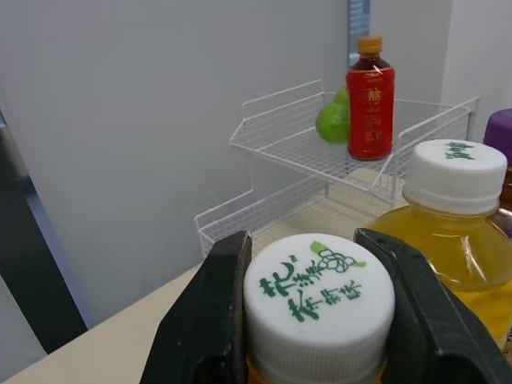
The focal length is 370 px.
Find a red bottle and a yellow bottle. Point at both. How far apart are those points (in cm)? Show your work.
Red bottle: pixel (371, 101), depth ~ 37.6 cm
Yellow bottle: pixel (456, 261), depth ~ 11.0 cm
Offset across the image ~ 13.5 cm
Depth offset = 37.6 - 11.0 = 26.6 cm
Distance = sqrt(offset across the image**2 + depth offset**2) = sqrt(13.5**2 + 26.6**2) = 29.8 cm
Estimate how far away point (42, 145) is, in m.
0.504
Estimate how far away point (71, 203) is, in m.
0.554
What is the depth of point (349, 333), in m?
0.064
